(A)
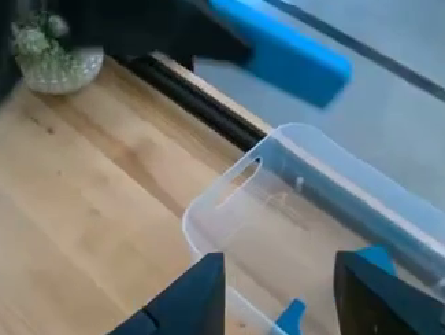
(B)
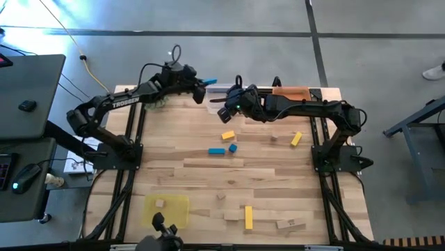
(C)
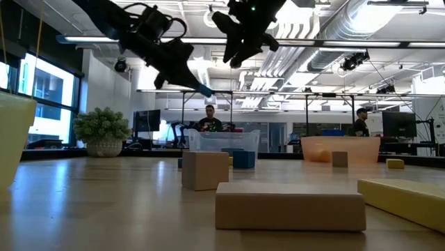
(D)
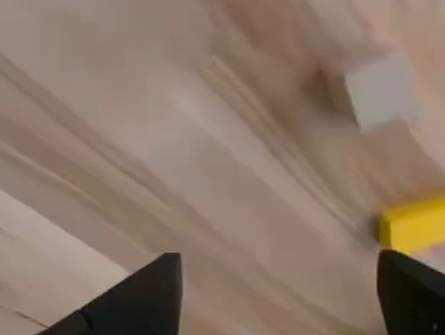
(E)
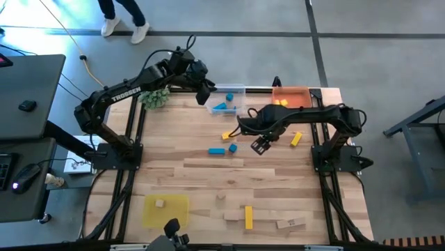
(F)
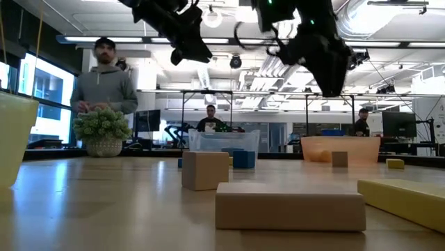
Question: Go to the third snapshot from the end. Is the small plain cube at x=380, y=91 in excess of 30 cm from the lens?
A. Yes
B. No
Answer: B

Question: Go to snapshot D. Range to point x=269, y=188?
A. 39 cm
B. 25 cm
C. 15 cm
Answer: B

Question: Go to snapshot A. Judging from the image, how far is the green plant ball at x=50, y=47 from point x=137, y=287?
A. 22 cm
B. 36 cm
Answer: A

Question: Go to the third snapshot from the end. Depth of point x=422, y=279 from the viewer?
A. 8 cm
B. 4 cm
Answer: A

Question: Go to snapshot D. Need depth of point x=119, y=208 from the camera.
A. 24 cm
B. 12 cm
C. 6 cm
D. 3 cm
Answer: A

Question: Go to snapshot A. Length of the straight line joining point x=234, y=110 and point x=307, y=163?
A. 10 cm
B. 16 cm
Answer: A

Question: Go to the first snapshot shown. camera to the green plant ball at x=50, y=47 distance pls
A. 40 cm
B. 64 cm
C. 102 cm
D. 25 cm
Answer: A

